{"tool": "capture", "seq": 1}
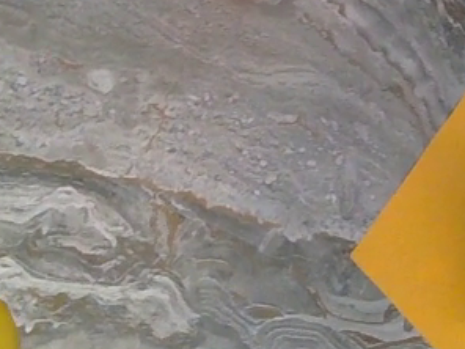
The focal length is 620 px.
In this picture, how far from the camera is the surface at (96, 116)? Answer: approx. 25.0 cm
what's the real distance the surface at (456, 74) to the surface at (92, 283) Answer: approx. 22.2 cm
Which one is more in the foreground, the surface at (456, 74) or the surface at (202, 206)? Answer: the surface at (202, 206)
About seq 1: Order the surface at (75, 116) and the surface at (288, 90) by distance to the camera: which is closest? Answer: the surface at (75, 116)
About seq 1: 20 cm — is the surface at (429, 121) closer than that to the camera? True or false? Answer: false
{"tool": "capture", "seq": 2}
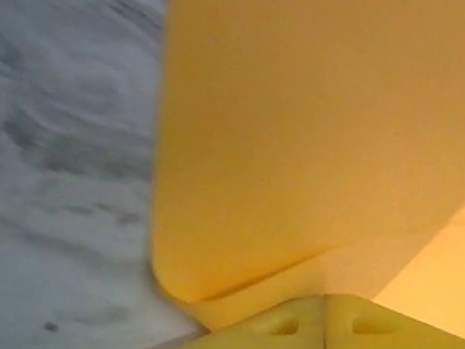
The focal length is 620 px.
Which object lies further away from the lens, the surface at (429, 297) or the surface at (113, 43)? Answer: the surface at (429, 297)
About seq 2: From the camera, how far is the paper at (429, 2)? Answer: approx. 8.6 cm
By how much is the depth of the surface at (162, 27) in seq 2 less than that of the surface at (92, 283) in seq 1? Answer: 17.0 cm
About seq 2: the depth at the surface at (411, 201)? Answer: approx. 9.7 cm
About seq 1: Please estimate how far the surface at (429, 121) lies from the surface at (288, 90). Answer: approx. 8.6 cm
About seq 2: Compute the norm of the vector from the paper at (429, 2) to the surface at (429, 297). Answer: approx. 5.2 cm
